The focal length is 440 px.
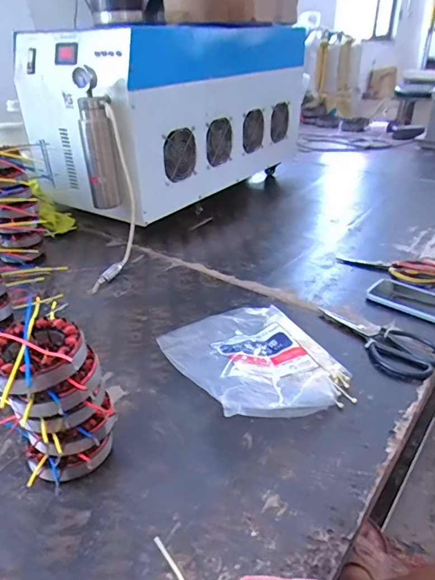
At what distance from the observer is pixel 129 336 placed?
680 mm

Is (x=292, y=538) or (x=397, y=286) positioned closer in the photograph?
(x=292, y=538)

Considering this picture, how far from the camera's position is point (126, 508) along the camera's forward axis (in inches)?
16.85

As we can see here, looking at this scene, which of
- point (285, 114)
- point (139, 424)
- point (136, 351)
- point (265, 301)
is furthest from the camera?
point (285, 114)

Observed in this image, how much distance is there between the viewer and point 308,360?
1.922ft

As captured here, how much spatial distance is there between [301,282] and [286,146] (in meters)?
0.722

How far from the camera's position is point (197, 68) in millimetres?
1039

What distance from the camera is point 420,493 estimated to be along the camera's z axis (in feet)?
3.373

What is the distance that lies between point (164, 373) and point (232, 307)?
193 millimetres

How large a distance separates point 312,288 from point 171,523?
19.44 inches

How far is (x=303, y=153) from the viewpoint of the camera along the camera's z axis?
1.592m

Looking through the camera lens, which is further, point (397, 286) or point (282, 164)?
point (282, 164)

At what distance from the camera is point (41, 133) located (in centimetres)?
101.0

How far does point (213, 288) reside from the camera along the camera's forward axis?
801 mm

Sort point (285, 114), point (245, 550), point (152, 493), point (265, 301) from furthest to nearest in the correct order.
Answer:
point (285, 114), point (265, 301), point (152, 493), point (245, 550)

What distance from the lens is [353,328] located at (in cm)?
67.2

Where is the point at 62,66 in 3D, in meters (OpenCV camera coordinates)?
(-0.323, -0.468, 0.909)

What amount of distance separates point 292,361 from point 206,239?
48.9 cm

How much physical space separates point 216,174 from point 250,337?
59.7cm

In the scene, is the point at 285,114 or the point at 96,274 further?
the point at 285,114

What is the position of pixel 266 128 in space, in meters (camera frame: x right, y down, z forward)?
(0.143, -0.467, 1.256)

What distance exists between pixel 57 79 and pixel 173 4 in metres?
0.316

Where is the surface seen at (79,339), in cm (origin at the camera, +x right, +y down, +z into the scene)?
(-13.0, 4.7, 41.1)
